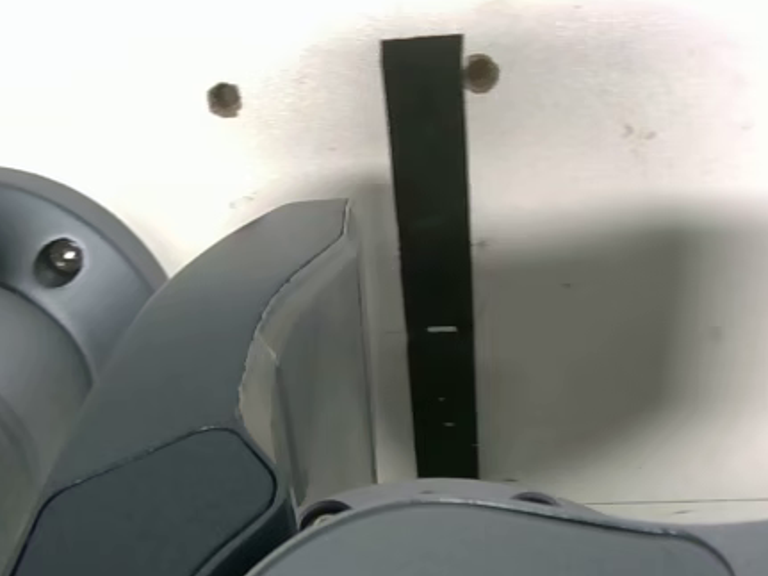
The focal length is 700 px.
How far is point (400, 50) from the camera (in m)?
0.170
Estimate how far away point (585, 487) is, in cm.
22.5
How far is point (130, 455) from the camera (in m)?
0.073
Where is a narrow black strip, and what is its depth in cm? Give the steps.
Position in the image: (428, 232)
Edges: (400, 258), (472, 255)
Span in the image = sqrt((472 - 400)**2 + (258 - 255)**2) = 72 px
Real span ~ 2.0 cm
Distance from the camera = focal length * real span / span in the image = 700 * 2.0 / 72 = 19.4 cm
